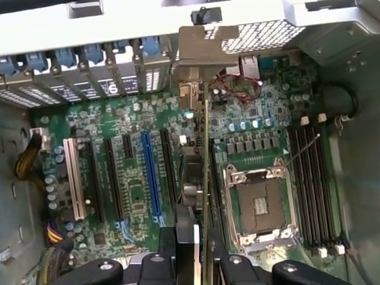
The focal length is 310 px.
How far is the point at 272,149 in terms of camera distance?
1.169ft

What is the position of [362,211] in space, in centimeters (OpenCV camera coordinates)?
(17.7, 7.2, 32.7)

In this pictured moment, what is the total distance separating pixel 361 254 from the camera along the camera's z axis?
0.34 meters

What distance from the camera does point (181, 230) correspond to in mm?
138

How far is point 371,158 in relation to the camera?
0.31 metres

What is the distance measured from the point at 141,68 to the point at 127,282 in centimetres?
17.8

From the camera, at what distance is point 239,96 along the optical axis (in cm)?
35.2

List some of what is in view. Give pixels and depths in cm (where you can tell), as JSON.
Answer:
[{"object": "gpu", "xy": [207, 190]}, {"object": "CPU socket", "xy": [261, 207], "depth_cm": 35.0}]

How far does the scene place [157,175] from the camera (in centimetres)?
33.8

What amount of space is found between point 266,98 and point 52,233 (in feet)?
0.88

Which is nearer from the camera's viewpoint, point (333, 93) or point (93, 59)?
point (93, 59)

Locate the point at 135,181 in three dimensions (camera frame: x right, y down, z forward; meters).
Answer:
(-0.061, 0.044, 0.334)

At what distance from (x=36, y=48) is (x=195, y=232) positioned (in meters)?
0.14

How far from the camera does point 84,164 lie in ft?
1.07

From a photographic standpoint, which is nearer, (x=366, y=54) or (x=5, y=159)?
(x=5, y=159)

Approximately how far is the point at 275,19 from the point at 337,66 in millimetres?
159

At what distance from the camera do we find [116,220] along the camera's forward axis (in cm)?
32.1

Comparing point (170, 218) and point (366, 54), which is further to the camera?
point (170, 218)
